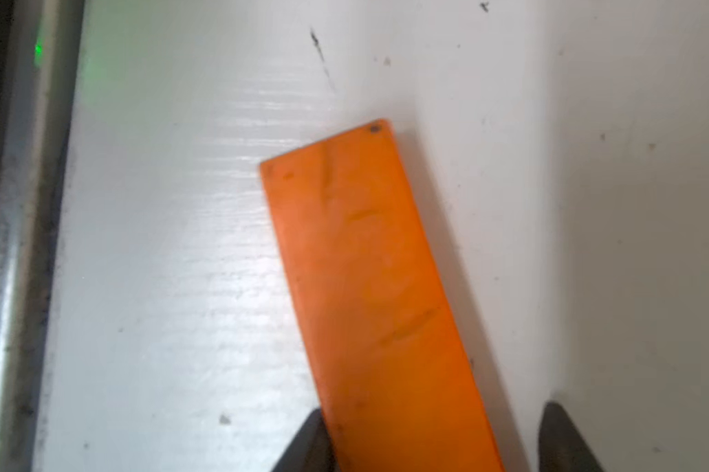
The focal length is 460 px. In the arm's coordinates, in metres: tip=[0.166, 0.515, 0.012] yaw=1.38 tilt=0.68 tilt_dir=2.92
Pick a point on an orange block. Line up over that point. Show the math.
Orange block: pixel (382, 326)
Where the gripper would land: (424, 439)
Error right in the picture ≈ -0.008 m
Error up in the picture ≈ 0.022 m
Picture right, in the arm's axes = (cos(yaw), sin(yaw)) = (cos(1.38), sin(1.38)) = (0.190, 0.982)
Picture up, in the arm's axes = (-sin(yaw), cos(yaw)) = (-0.982, 0.190)
Move = error right × picture right + error up × picture up = -0.008 × (0.190, 0.982) + 0.022 × (-0.982, 0.190) = (-0.023, -0.004) m
Goal = tip + move = (0.166, 0.515) + (-0.023, -0.004) = (0.143, 0.511) m
Distance to move = √((-0.023)² + (-0.004)²) = 0.023 m
Already lined up (within 0.02 m)? 0.023 ≥ 0.02, so no
